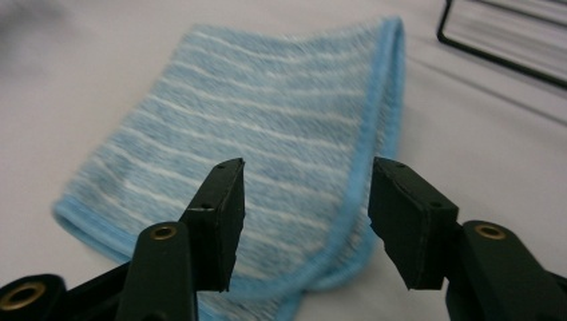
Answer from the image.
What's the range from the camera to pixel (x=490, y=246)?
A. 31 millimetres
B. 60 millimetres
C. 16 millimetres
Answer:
B
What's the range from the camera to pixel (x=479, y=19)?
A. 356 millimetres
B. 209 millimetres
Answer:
B
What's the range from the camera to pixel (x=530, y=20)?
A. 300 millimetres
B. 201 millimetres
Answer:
B
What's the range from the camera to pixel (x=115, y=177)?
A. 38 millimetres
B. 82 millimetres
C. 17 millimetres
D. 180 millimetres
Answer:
D
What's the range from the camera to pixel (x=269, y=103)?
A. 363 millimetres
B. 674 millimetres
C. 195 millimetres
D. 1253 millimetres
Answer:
C
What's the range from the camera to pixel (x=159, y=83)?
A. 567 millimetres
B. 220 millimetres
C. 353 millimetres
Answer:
B
